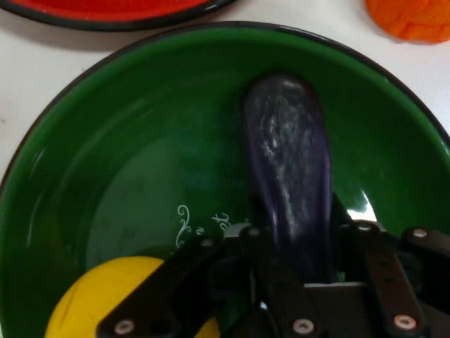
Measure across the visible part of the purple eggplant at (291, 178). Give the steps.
Actual span: about 3.3 cm
Edges: (251, 184), (331, 174)
Span in the image = sqrt((331 - 251)^2 + (184 - 174)^2) = 81 px
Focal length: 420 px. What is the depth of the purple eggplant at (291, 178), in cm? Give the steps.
Depth = focal length * actual span / span in the image = 420 * 3.3 / 81 = 17.1 cm
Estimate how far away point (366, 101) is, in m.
0.20
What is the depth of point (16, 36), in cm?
22.4
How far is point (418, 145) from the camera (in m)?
0.20
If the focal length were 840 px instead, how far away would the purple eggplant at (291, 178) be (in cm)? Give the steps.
Depth = focal length * actual span / span in the image = 840 * 3.3 / 81 = 34.2 cm
